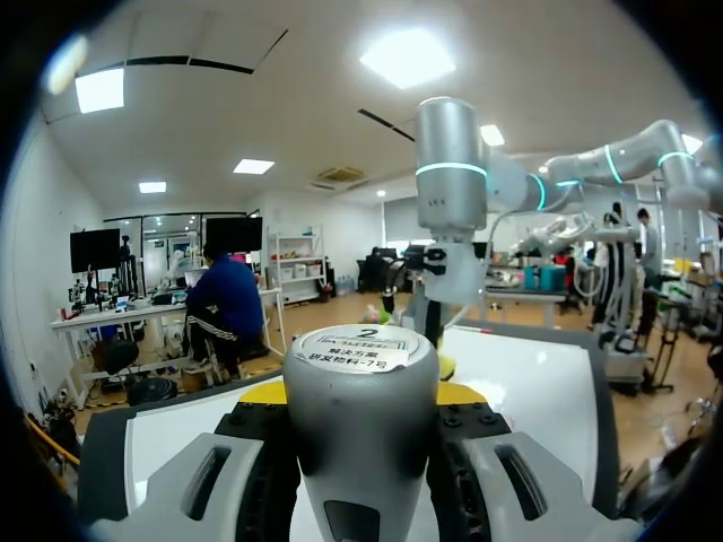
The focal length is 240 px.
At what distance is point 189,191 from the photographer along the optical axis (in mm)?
3661

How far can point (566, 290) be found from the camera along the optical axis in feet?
4.061

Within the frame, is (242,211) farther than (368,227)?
No

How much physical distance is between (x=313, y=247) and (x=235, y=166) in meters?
2.572

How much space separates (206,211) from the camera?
4.558 metres

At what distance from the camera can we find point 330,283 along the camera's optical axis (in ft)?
18.041

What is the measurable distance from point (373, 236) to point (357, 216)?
677 mm

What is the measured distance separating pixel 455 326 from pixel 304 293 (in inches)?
181.49

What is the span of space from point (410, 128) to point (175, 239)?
5264 mm

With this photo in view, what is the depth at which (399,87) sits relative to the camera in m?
1.698

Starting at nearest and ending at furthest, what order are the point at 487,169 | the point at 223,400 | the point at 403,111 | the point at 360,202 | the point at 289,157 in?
1. the point at 487,169
2. the point at 223,400
3. the point at 403,111
4. the point at 289,157
5. the point at 360,202

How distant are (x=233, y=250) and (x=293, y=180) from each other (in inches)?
106.88

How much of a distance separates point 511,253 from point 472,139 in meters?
1.650

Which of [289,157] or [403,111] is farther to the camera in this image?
[289,157]

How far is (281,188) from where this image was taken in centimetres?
466.2

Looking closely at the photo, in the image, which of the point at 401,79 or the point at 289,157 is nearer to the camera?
the point at 401,79

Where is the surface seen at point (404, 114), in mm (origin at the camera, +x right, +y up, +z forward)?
(437, 1919, 2278)

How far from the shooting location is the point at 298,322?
11.909 ft

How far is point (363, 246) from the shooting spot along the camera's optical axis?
6103 millimetres

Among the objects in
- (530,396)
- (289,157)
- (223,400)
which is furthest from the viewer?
(289,157)

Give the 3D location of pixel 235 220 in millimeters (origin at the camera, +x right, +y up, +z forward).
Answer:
(-1325, 592, 2098)

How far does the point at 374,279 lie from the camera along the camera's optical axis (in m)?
5.823

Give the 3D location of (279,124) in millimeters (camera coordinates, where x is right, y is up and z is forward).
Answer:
(-1048, 1851, 2284)
